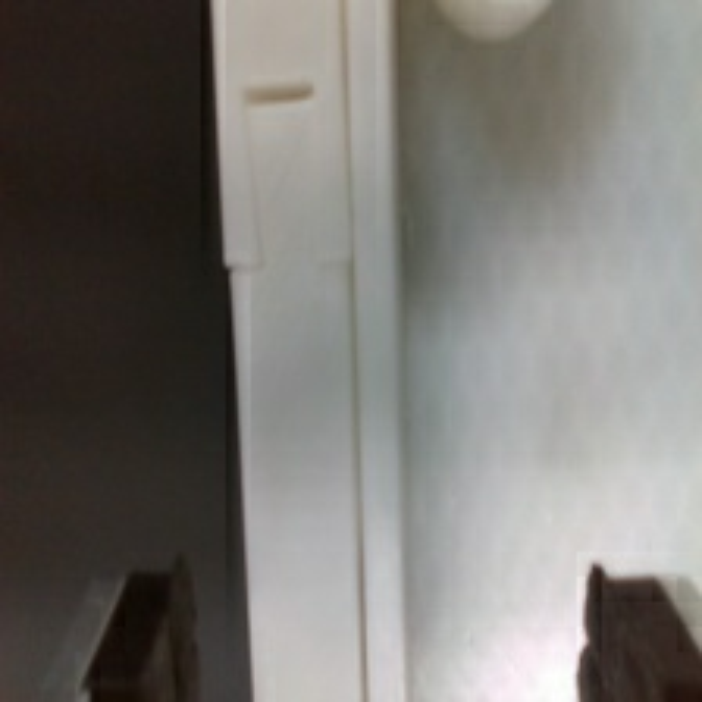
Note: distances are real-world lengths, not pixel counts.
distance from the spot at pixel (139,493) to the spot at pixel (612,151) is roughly 0.117 m
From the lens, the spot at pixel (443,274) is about 0.105 m away.
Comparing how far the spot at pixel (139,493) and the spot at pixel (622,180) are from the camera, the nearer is the spot at pixel (622,180).
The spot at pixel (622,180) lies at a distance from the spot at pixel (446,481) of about 0.049 m.
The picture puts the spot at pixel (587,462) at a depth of 0.105 m.
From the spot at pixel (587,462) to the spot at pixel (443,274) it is 0.038 m.
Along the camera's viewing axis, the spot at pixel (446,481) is 0.110 m out.
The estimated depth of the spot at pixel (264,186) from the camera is 0.084 m.
